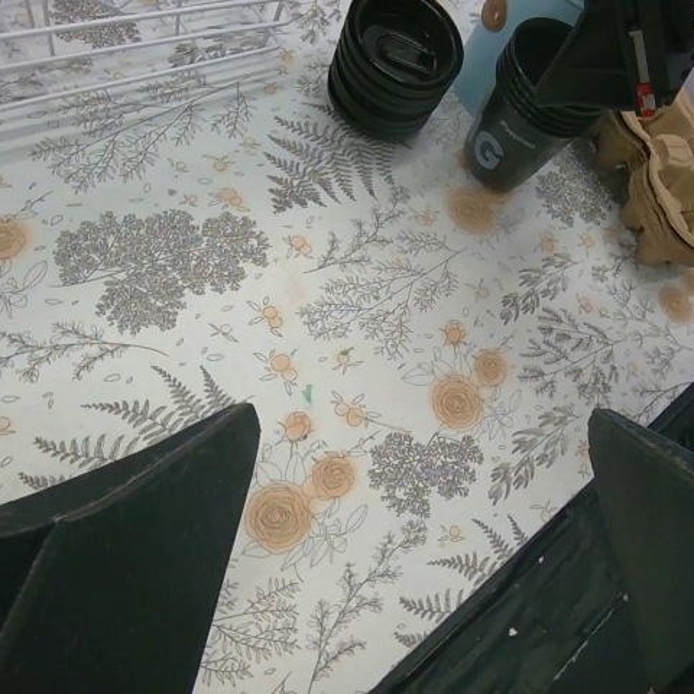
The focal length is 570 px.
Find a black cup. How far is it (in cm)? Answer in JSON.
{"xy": [398, 61], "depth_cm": 42.5}
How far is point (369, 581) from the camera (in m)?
0.35
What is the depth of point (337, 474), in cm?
36.5
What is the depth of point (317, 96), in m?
0.47
